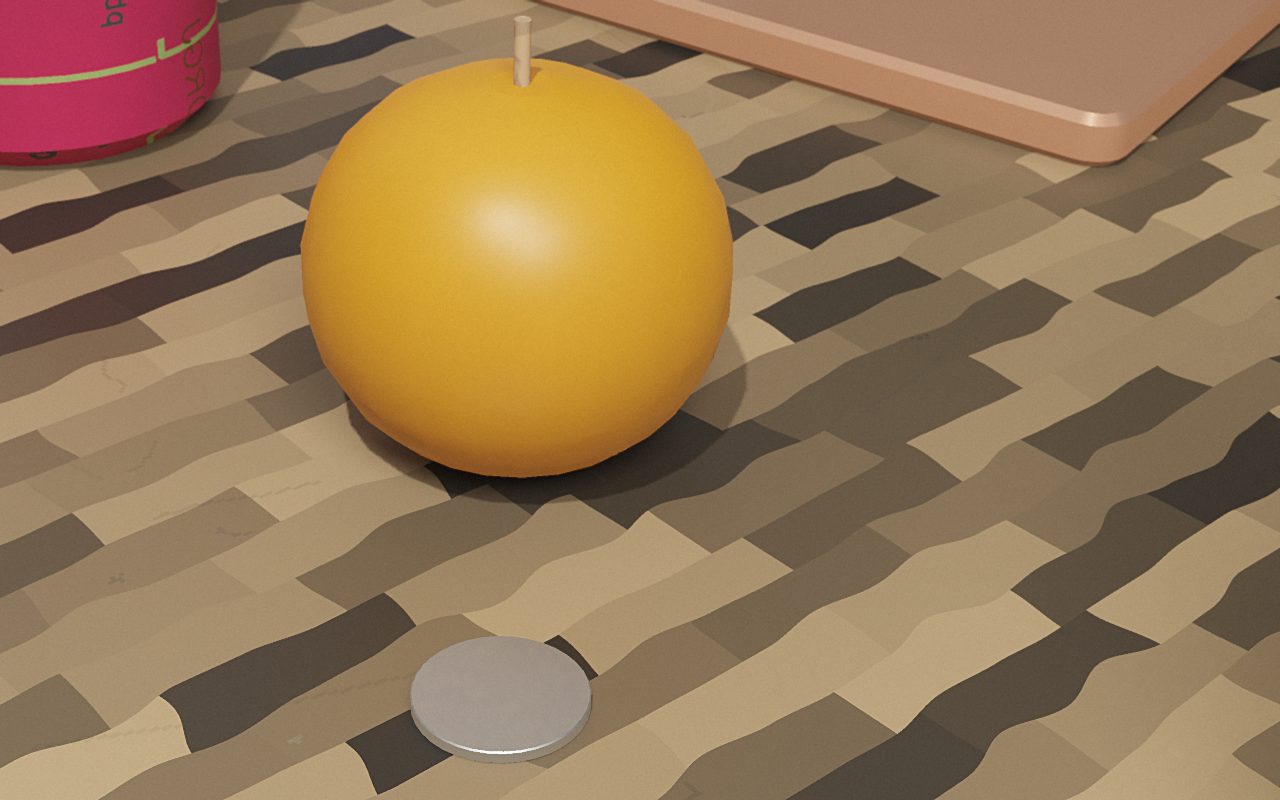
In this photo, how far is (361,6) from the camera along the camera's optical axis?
503 millimetres

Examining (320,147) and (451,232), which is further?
(320,147)

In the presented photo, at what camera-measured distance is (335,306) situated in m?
0.31

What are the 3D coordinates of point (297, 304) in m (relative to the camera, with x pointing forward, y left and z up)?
(0.382, 0.062, 0.017)

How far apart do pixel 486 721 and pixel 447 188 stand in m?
0.08

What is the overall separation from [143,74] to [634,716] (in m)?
0.19

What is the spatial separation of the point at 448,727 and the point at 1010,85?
226 mm

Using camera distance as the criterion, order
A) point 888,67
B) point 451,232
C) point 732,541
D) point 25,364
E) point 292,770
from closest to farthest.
point 292,770
point 451,232
point 732,541
point 25,364
point 888,67

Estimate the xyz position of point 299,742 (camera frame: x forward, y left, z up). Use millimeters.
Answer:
(283, 45, -46)

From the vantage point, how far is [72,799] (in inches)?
10.69

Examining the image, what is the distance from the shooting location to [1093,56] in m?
0.47

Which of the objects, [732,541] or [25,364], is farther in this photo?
[25,364]

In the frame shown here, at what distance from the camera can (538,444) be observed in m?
0.31

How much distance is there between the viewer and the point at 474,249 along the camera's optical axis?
299 millimetres

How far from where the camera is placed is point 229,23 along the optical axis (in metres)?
0.49

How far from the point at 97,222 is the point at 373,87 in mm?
82

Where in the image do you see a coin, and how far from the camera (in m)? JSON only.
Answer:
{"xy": [500, 699], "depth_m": 0.289}

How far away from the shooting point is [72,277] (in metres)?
0.39
